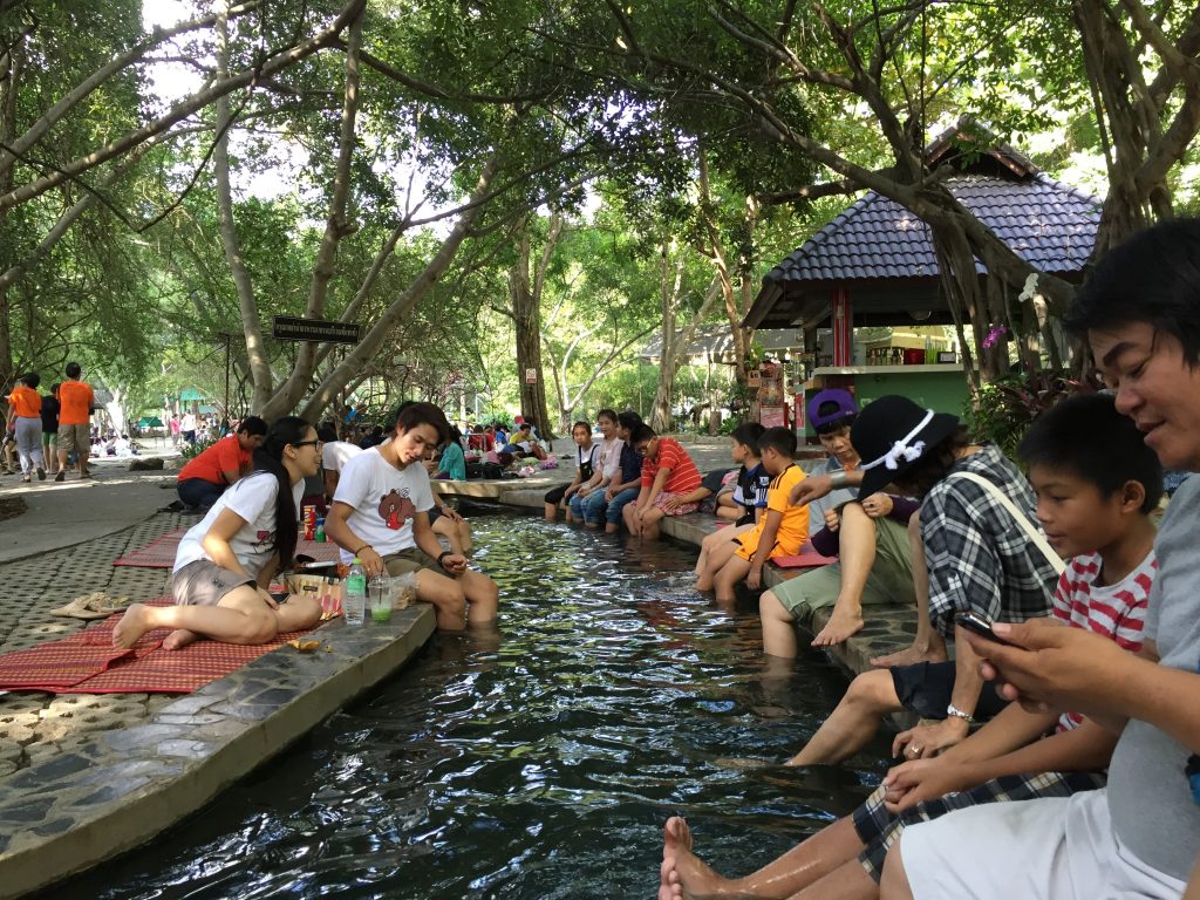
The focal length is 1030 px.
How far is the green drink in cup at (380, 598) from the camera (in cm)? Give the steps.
Edge pixels: (379, 575), (382, 620)
True size ≈ 27.9 cm
Apparent size = √((382 − 379)² + (620 − 575)²) = 45 px
Depth = focal length × true size ÷ apparent size = 1030 × 27.9 ÷ 45 = 638.6 cm
